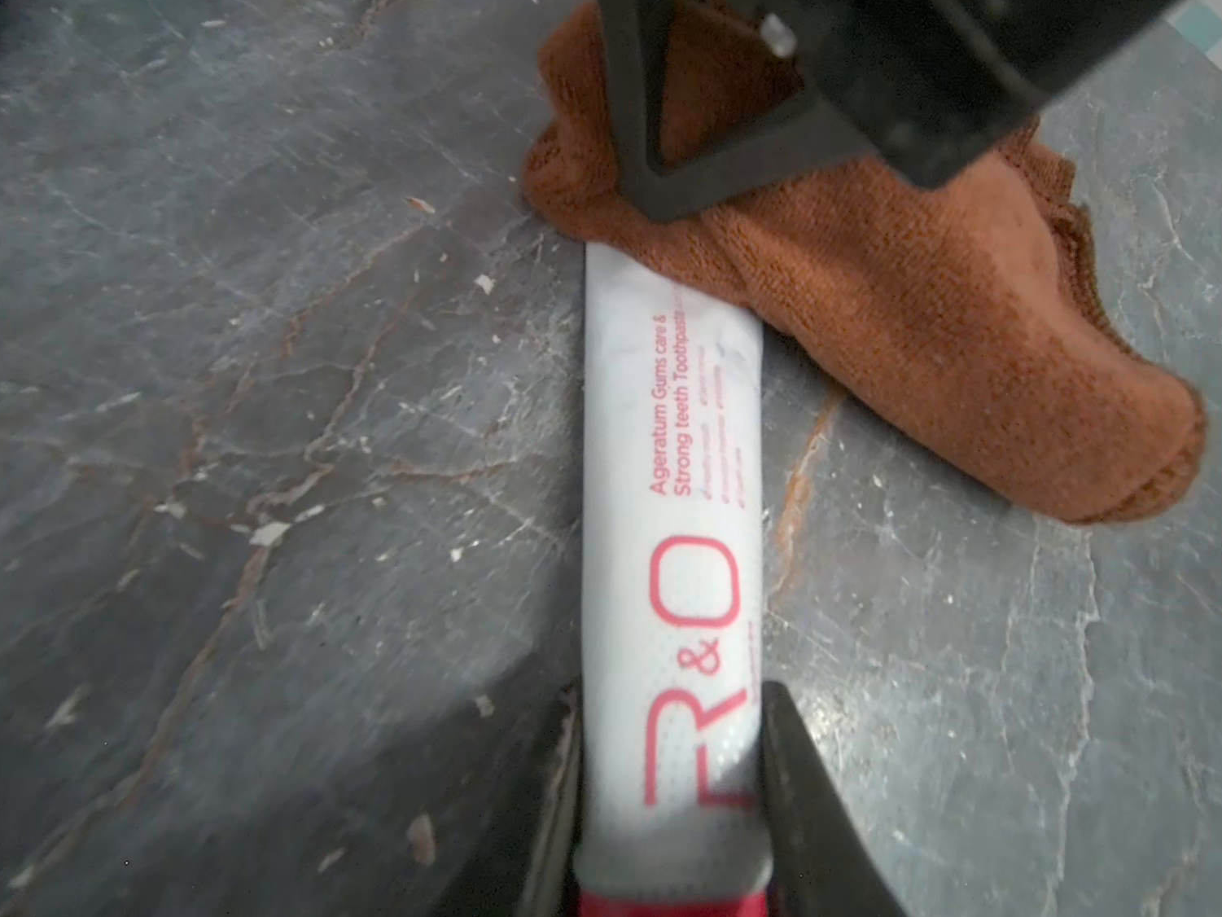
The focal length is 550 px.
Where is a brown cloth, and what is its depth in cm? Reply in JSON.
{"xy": [930, 291], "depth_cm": 11.5}
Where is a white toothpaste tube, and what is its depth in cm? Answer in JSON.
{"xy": [674, 834], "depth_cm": 7.5}
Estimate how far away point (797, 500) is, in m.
0.130
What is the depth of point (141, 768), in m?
0.080
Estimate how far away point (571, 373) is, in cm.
12.6
